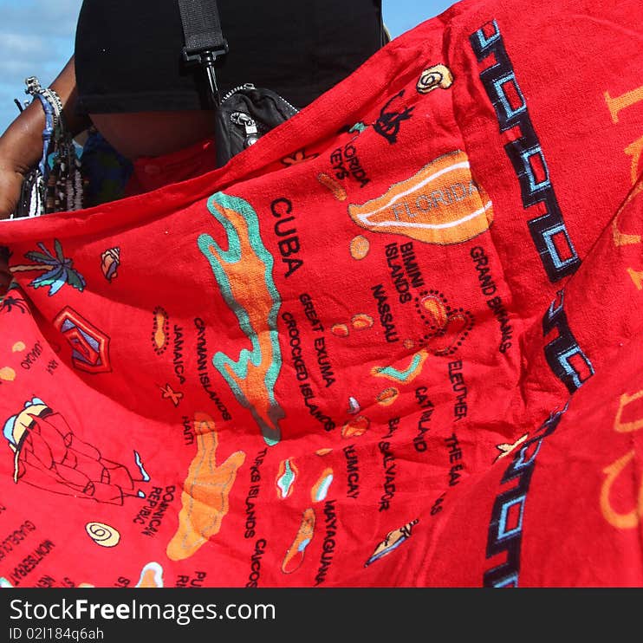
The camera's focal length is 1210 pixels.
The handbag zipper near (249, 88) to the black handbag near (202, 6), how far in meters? 0.13
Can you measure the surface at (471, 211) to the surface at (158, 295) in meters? 0.46
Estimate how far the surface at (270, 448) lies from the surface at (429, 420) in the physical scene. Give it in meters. 0.24
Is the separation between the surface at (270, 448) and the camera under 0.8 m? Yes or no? no
